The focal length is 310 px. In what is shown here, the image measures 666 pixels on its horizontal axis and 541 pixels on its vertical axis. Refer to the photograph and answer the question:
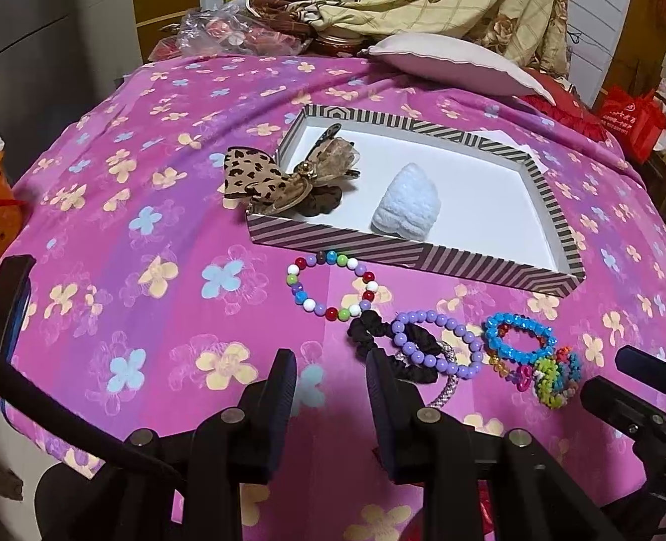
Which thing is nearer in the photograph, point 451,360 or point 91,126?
point 451,360

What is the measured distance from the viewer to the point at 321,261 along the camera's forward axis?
0.854ft

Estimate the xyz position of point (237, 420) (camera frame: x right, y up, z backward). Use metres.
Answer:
(-0.026, -0.041, -0.073)

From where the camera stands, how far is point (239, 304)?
0.769ft

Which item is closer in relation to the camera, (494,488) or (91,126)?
(494,488)

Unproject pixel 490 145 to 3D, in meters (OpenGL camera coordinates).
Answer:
(0.222, 0.179, -0.368)

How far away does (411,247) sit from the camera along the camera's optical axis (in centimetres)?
23.9

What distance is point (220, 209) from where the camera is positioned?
29.3 cm

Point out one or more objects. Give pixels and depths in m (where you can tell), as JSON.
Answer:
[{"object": "white scrunchie", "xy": [407, 202], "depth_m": 0.251}, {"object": "purple bracelet", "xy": [437, 343]}, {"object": "pink cloth", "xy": [142, 223], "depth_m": 0.279}, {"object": "black scrunchie", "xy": [372, 334]}, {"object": "mixed bracelet", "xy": [332, 288]}, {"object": "tray", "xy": [412, 256], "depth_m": 0.250}]

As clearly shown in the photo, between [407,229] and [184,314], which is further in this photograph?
[407,229]

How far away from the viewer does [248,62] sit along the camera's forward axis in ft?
2.02

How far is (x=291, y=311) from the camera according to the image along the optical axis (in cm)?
23.5

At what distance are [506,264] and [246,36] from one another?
95.3 cm

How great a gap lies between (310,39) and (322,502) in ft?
3.43

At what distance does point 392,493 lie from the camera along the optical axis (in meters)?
0.16

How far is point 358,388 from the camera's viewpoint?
0.20m

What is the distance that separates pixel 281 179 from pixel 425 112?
36.9cm

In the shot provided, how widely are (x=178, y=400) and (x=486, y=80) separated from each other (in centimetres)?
73.5
